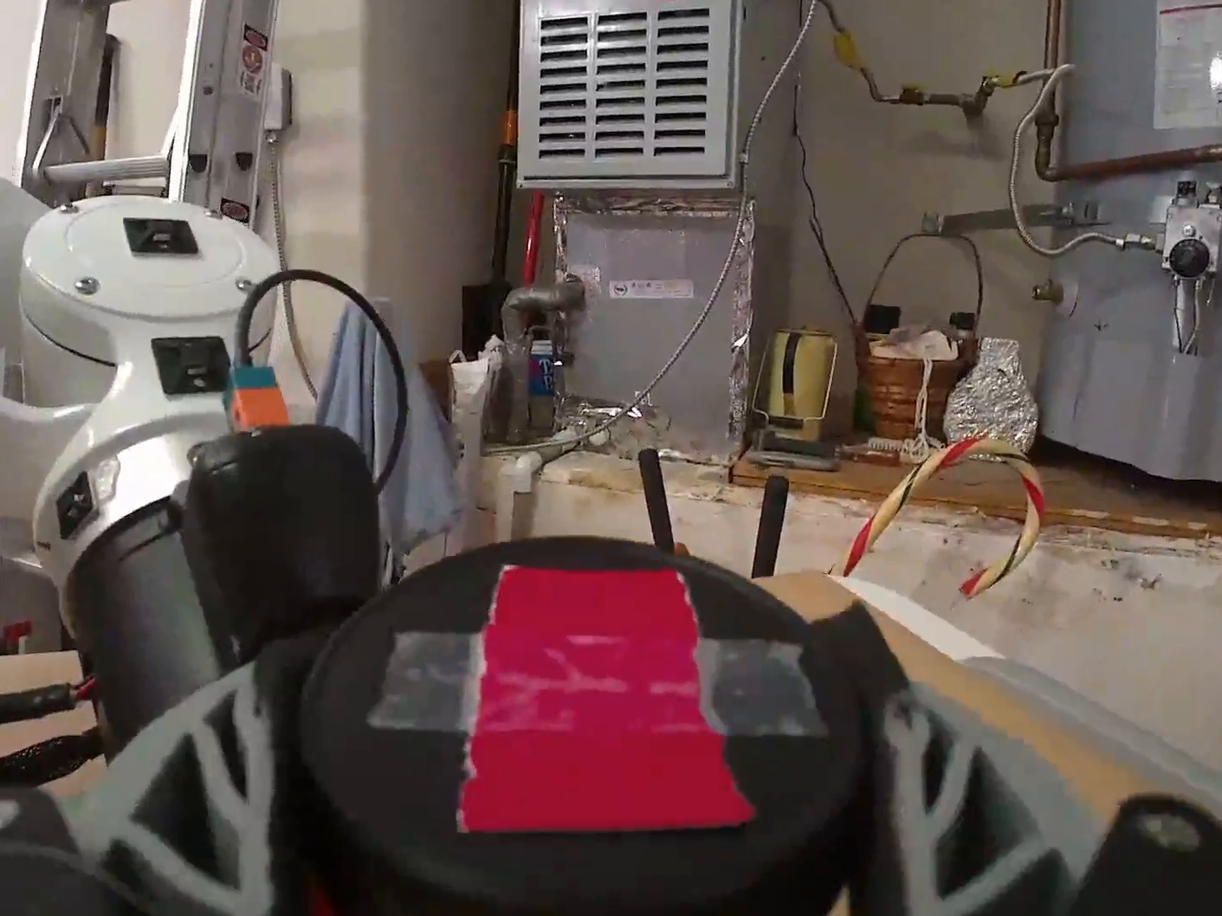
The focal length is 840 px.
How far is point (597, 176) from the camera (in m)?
1.321
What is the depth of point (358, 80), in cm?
141.1
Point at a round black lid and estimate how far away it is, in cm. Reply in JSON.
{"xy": [659, 915], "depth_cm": 7.6}
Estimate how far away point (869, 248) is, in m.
1.806
